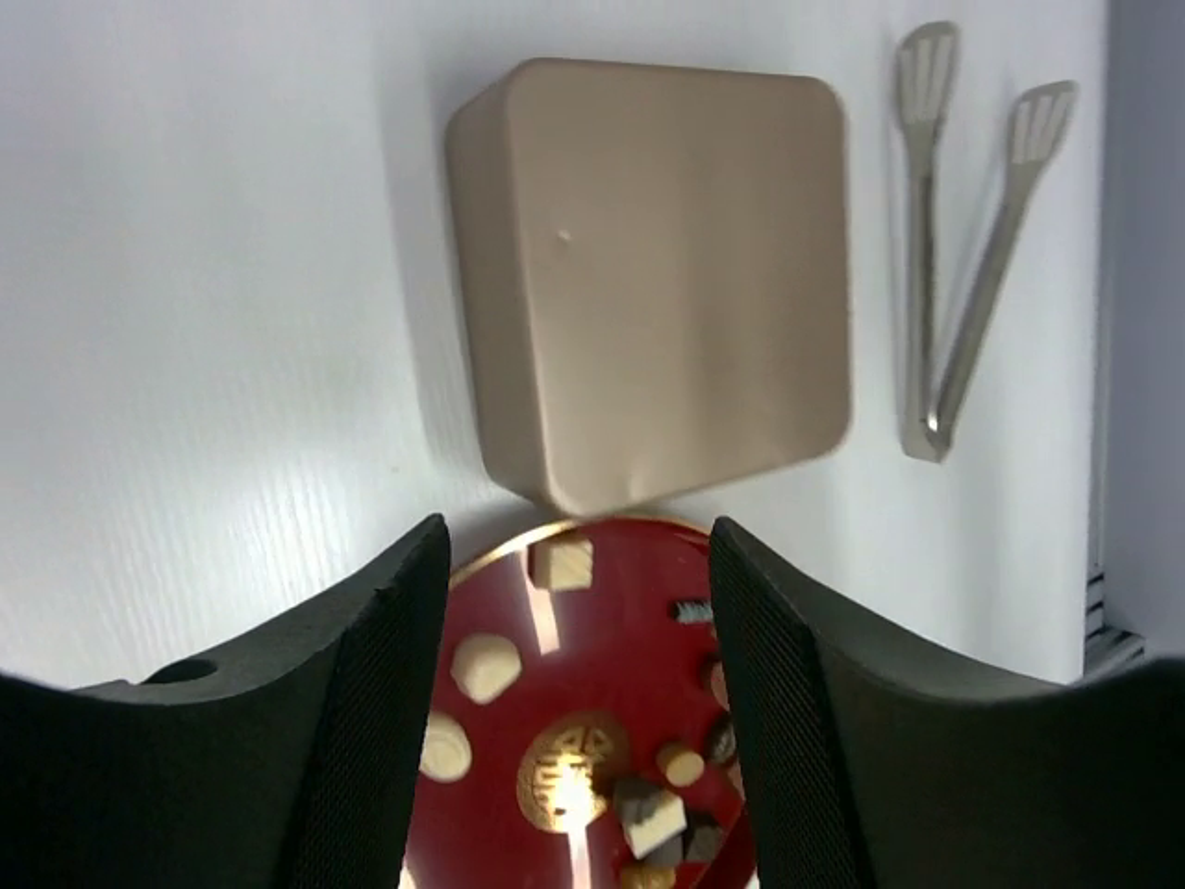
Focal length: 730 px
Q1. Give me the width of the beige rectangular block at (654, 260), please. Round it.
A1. 7 in

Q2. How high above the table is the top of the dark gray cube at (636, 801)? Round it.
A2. 1 in

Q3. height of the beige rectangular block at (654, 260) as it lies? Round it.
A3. 3 in

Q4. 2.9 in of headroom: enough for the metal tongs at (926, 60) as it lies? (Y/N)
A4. Y

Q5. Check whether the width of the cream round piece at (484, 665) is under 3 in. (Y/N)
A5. Y

